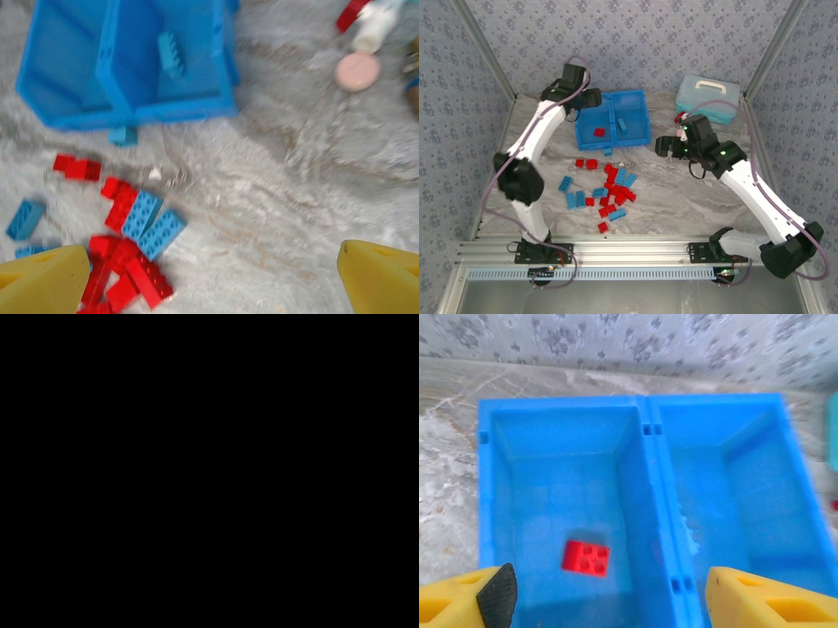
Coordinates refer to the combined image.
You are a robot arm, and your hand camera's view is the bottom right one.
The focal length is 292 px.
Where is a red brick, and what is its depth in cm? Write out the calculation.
Position in the image: (586, 557)
Edges: (563, 554), (608, 562)
Span in the image = √((608 − 563)² + (562 − 554)²) = 46 px
Actual span ≈ 5.0 cm
Depth = focal length × actual span / span in the image = 292 × 5.0 / 46 = 31.7 cm
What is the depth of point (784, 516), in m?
0.302
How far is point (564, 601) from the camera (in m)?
0.311
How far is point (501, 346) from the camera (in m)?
0.383
